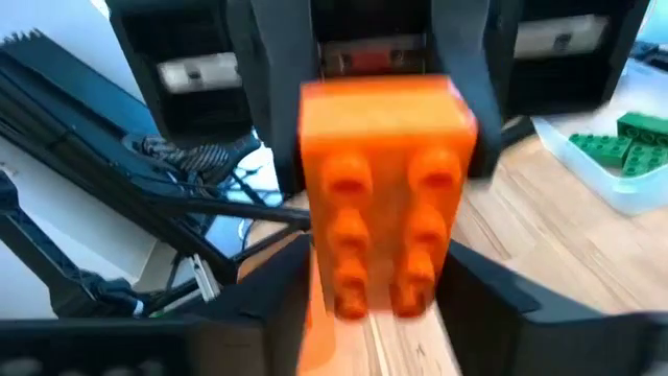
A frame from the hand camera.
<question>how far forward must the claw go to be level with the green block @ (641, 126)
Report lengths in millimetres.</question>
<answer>292 millimetres</answer>
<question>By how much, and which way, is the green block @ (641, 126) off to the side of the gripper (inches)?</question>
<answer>13.2 inches right</answer>
